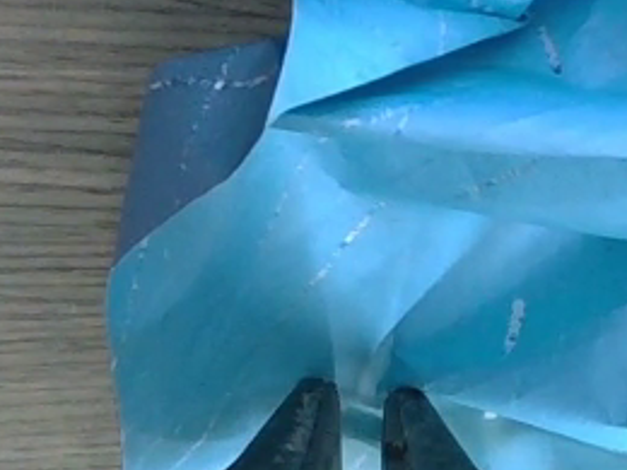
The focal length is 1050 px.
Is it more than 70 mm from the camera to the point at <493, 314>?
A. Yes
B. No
A
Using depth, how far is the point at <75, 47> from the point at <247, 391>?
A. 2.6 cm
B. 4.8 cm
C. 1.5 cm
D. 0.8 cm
B
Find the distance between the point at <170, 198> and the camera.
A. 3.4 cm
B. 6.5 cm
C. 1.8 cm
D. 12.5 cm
D
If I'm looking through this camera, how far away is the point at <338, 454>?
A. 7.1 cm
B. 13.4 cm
B
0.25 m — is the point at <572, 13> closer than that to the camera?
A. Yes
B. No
A
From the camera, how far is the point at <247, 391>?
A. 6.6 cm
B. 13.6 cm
B
